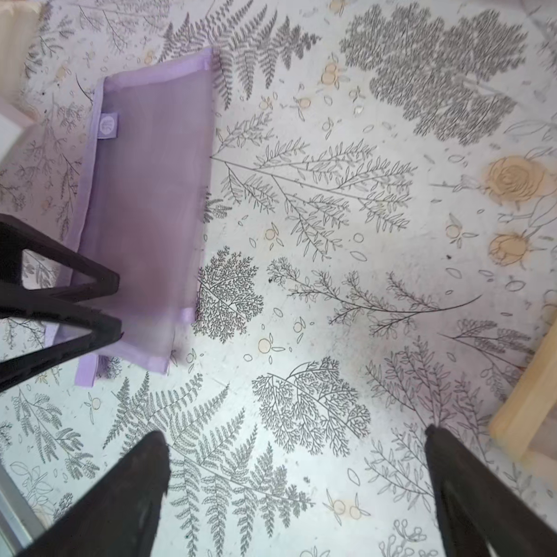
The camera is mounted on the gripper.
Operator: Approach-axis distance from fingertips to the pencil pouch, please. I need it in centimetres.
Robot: 19.3 centimeters.
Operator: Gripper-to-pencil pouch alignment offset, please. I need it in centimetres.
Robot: Left: 12.3 centimeters; up: 1.7 centimeters.
